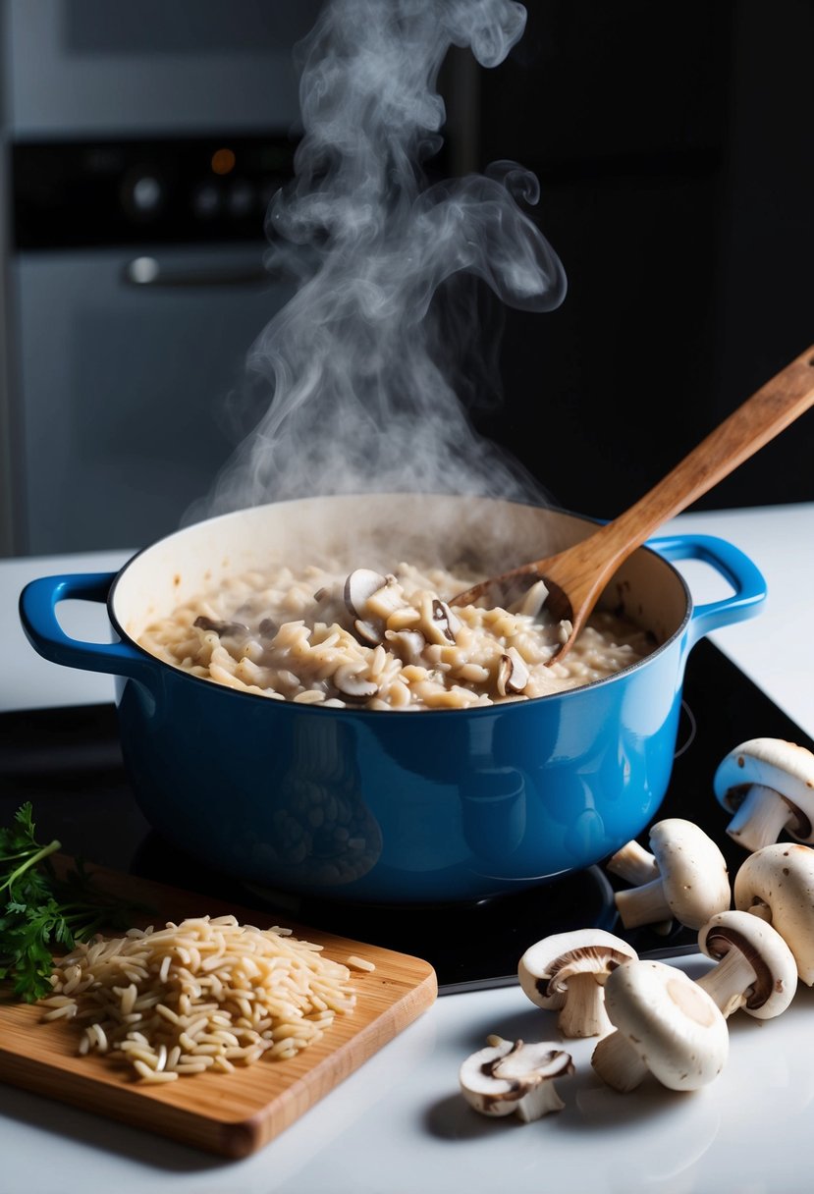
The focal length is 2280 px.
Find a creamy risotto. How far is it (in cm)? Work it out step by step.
Pixel: (383, 639)
Edge pixels: (147, 628), (648, 650)
Span in the image = √((648 − 147)² + (650 − 628)²) = 501 px
Real span ≈ 20.7 cm
Depth = focal length × real span / span in the image = 2280 × 20.7 / 501 = 94.2 cm
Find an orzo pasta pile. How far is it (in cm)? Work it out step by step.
Pixel: (198, 997)
Edge pixels: (40, 1002), (353, 993)
Span in the image = √((353 − 40)² + (1002 − 993)²) = 313 px
Real span ≈ 10.9 cm
Depth = focal length × real span / span in the image = 2280 × 10.9 / 313 = 79.4 cm
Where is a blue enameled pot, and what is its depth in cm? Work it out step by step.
Pixel: (391, 763)
Edge pixels: (32, 644), (677, 722)
Span in the image = √((677 − 32)² + (722 − 644)²) = 650 px
Real span ≈ 24.3 cm
Depth = focal length × real span / span in the image = 2280 × 24.3 / 650 = 85.2 cm
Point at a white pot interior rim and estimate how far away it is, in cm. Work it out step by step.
Pixel: (370, 546)
Edge pixels: (136, 556), (680, 574)
Span in the image = √((680 − 136)² + (574 − 556)²) = 544 px
Real span ≈ 24.8 cm
Depth = focal length × real span / span in the image = 2280 × 24.8 / 544 = 103.9 cm
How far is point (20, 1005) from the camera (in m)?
0.808
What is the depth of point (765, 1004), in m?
0.809
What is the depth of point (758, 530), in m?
1.305
